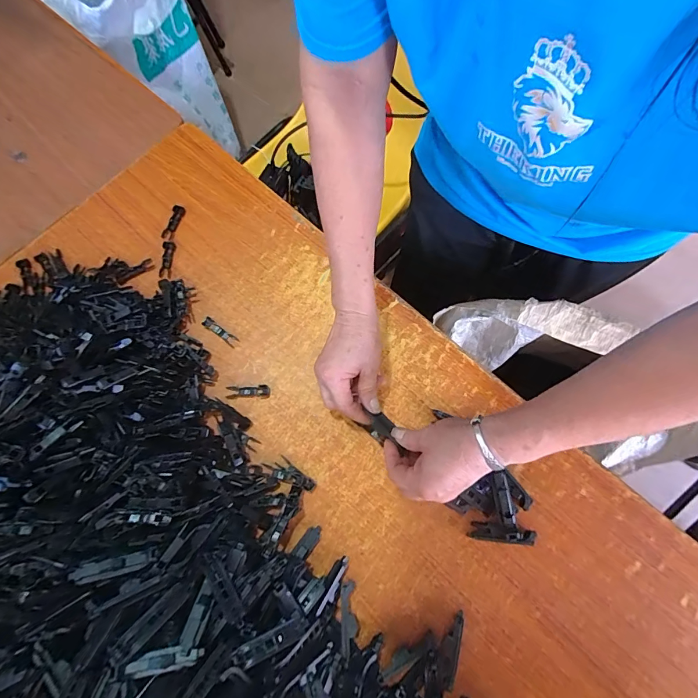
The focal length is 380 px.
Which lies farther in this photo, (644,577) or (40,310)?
(40,310)

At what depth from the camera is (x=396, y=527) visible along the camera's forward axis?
17.66 inches

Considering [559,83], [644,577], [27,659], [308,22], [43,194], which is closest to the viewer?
[559,83]

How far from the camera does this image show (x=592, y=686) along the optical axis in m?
0.402

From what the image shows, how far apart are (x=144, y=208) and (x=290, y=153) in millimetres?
287

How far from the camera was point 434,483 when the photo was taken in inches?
14.03

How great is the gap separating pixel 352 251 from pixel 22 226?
513 millimetres

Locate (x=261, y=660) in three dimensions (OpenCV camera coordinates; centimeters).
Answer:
(-8.0, 28.6, 34.6)

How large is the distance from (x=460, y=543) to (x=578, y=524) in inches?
5.44

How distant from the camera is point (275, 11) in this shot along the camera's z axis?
4.875 ft

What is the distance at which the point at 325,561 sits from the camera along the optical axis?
1.446 feet

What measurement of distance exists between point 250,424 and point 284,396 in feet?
0.180

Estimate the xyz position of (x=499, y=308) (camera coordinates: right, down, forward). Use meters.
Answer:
(0.204, -0.055, 0.510)

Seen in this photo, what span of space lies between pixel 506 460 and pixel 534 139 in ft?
0.827

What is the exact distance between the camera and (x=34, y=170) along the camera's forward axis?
0.581 metres

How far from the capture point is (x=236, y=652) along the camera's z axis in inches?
13.61

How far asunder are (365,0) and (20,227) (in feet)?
1.892

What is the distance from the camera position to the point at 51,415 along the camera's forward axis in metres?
0.391

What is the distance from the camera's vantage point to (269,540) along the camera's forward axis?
1.380 ft

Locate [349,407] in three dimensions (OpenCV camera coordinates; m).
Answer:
(0.001, 0.067, 0.428)

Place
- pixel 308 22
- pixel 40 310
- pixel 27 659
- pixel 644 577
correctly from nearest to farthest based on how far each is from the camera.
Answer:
pixel 308 22 → pixel 27 659 → pixel 644 577 → pixel 40 310

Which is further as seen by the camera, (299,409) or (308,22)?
(299,409)

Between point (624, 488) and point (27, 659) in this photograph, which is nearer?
point (27, 659)
